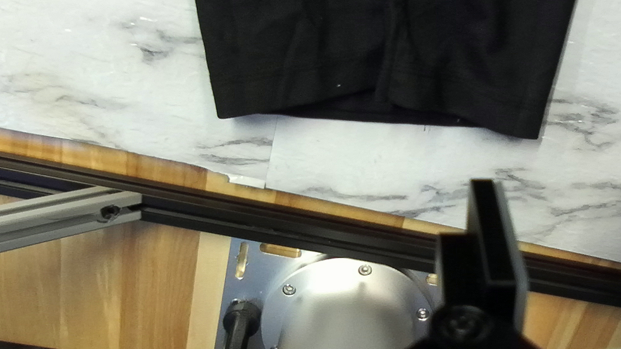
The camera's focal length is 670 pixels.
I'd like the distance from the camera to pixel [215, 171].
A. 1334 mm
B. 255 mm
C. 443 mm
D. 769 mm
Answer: C
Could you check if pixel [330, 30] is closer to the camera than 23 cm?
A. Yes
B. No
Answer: B
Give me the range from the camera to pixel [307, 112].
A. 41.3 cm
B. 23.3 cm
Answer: A
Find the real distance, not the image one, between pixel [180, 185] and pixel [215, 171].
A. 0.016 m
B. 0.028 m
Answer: B
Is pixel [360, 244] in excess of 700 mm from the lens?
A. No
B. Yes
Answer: A
